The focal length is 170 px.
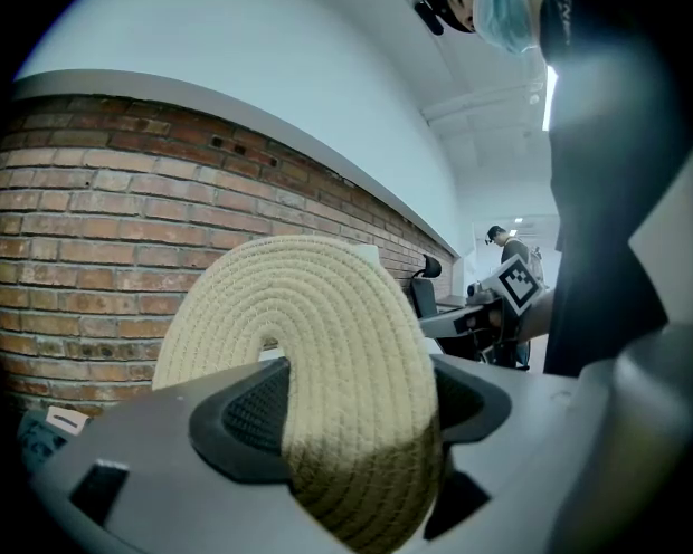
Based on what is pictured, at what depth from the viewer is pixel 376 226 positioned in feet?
3.050

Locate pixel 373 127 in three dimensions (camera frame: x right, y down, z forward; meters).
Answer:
(0.134, -0.755, 0.676)

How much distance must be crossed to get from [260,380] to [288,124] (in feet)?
1.976

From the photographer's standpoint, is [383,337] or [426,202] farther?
[426,202]

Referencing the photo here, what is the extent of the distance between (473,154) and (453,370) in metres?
3.416

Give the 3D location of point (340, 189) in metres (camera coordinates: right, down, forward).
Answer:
(-0.029, -0.404, 0.720)

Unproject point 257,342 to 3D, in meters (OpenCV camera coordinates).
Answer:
(-0.050, 0.037, 0.086)

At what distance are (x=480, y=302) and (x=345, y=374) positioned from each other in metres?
0.231

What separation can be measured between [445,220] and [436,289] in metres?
0.798

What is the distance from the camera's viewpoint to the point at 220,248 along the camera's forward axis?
404mm

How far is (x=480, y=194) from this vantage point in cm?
219.9

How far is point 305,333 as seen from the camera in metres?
0.083

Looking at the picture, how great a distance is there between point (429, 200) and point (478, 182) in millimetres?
2071

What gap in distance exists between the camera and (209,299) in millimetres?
85

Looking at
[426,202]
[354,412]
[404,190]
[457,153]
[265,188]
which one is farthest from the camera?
[457,153]

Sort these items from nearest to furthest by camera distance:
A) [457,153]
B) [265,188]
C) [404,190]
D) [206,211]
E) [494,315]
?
[494,315], [206,211], [265,188], [404,190], [457,153]

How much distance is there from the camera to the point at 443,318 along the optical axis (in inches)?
7.85

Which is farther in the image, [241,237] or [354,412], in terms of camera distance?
[241,237]

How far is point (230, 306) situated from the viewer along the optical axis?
0.087m

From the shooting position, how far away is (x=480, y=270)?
3114 mm

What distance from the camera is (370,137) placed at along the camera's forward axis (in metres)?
0.654

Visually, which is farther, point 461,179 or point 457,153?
point 461,179

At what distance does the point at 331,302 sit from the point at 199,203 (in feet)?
1.704
